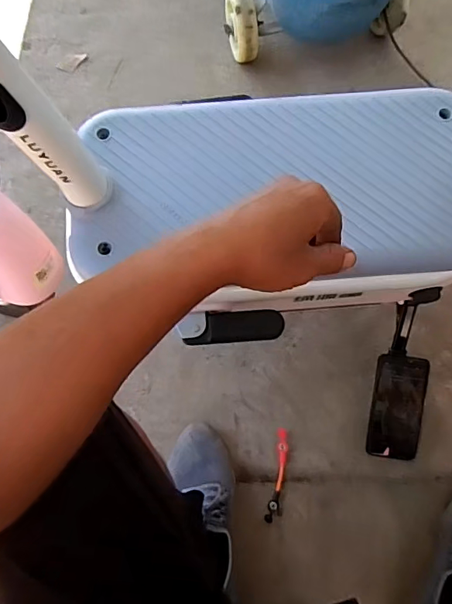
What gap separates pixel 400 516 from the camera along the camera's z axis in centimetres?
70.6

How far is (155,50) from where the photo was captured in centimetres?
120.8

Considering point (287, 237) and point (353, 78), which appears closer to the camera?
point (287, 237)

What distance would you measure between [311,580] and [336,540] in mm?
68

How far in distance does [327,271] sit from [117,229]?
0.924 feet

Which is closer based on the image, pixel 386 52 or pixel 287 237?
pixel 287 237

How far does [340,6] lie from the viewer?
90.2 cm

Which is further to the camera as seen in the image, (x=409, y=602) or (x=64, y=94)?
(x=64, y=94)

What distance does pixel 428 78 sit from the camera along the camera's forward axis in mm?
1093

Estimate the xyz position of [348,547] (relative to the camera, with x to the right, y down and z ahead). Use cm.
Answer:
(18.5, 37.1, 69.3)

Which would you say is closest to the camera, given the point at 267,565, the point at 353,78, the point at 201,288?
the point at 201,288

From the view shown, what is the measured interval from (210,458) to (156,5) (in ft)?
3.74

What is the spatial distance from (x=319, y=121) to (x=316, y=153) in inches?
1.72

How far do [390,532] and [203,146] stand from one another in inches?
24.54

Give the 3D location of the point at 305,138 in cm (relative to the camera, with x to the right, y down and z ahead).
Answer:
(10.2, -20.8, 58.3)

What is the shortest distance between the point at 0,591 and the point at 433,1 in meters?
1.44

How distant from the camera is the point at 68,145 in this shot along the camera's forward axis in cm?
45.0

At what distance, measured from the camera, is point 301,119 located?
0.58 m

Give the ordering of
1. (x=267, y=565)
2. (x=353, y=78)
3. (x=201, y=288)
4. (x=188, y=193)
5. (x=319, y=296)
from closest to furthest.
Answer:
(x=201, y=288)
(x=188, y=193)
(x=319, y=296)
(x=267, y=565)
(x=353, y=78)

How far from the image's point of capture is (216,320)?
0.59 metres

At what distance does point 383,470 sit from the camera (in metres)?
0.74

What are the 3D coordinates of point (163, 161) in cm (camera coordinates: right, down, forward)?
(-7.6, -17.2, 56.2)

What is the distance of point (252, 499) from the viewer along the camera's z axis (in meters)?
0.71
